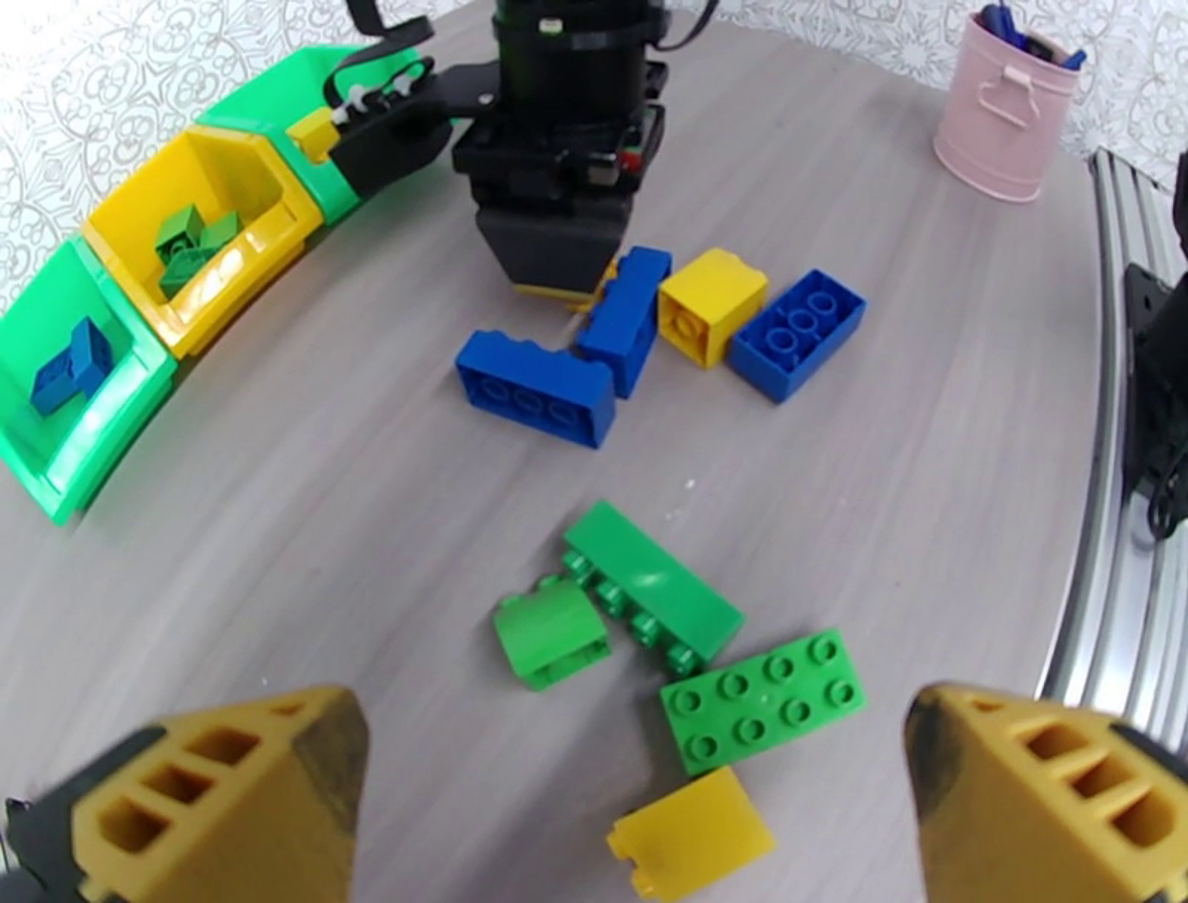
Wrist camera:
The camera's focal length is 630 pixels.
Question: From the camera, which is not to the left of the other, the small yellow brick @ (712, 299) or the pink cup?
Answer: The pink cup.

Question: If you edit the photo so the pink cup and the long green brick @ (682, 618) trade places, would the pink cup then be on the left or right of the long green brick @ (682, 618)?
Answer: Left.

Question: If the camera may only move in a straight line, which of the long green brick @ (682, 618) or the pink cup is the longer trip to bump?
Answer: The pink cup.

Question: For an observer way out past the pink cup and the small green block @ (732, 713), facing the camera, which would be the background object, the small green block @ (732, 713) or the pink cup?
Answer: The small green block.

